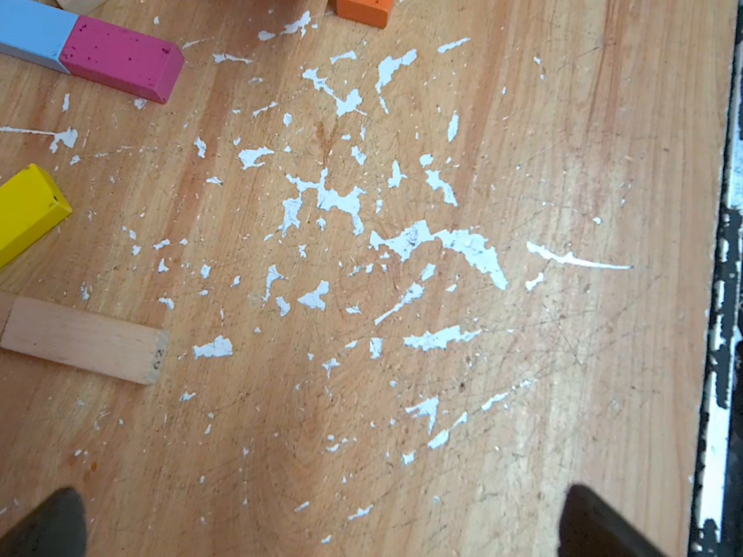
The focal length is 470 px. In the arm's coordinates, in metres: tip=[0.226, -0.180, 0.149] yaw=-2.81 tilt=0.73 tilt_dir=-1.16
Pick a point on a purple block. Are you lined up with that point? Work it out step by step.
Purple block: pixel (127, 60)
Going straight down, the gripper lands at: (340, 433)
Offset right in the picture ~ -0.114 m
Offset up in the picture ~ 0.180 m
Picture right, in the arm's axes = (cos(yaw), sin(yaw)) = (cos(-2.81), sin(-2.81)) = (-0.946, -0.326)
Picture up, in the arm's axes = (-sin(yaw), cos(yaw)) = (0.326, -0.946)
Move = offset right * picture right + offset up * picture up = -0.114 * (-0.946, -0.326) + 0.180 * (0.326, -0.946) = (0.167, -0.133) m
Target = tip + move = (0.226, -0.180) + (0.167, -0.133) = (0.393, -0.313) m
Distance to move = sqrt(0.167**2 + (-0.133)**2) = 0.213 m
Lined up (within 0.02 m)? 0.213 >= 0.02, so no
